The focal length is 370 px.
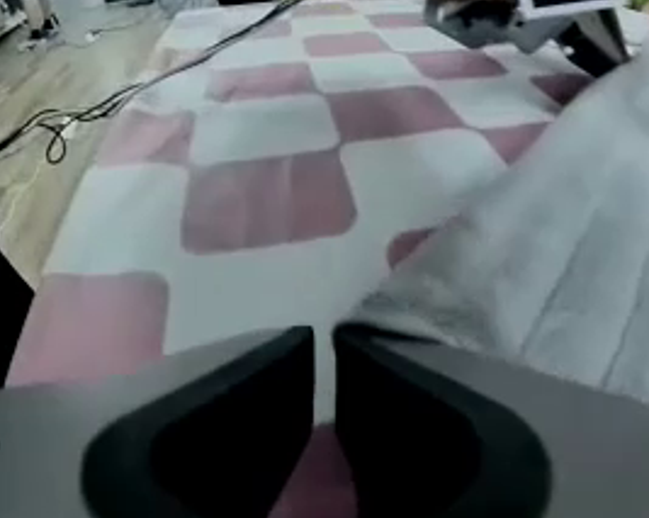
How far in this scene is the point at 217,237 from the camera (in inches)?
6.54

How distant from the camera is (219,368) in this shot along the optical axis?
90mm

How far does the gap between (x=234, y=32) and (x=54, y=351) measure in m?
0.36

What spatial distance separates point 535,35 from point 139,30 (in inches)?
138.63

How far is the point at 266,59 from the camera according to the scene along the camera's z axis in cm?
29.5

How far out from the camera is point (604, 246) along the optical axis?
14.9 cm

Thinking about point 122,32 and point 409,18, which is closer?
point 409,18

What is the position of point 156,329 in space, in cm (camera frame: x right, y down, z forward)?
(-6.3, 2.9, 13.8)

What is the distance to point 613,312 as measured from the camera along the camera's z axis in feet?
0.45

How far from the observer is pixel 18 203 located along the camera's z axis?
125.2 centimetres

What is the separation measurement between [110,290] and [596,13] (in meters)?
0.34

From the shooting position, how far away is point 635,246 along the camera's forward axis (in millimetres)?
147

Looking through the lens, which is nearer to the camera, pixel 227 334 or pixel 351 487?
pixel 351 487

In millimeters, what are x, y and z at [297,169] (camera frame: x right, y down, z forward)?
(-15, -48, 194)

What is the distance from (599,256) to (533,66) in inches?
8.85

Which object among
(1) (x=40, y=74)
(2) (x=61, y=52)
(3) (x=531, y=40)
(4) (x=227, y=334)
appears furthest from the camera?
(2) (x=61, y=52)

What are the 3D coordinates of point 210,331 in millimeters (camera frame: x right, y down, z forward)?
(-42, 28, 138)

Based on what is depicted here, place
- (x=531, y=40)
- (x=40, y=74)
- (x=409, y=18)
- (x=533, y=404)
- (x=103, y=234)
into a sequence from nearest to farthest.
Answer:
(x=533, y=404) < (x=103, y=234) < (x=531, y=40) < (x=409, y=18) < (x=40, y=74)

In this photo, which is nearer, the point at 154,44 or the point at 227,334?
the point at 227,334

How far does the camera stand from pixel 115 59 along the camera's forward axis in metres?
2.19

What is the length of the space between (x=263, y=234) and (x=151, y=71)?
240mm

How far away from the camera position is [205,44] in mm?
327

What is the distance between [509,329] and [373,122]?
0.15m
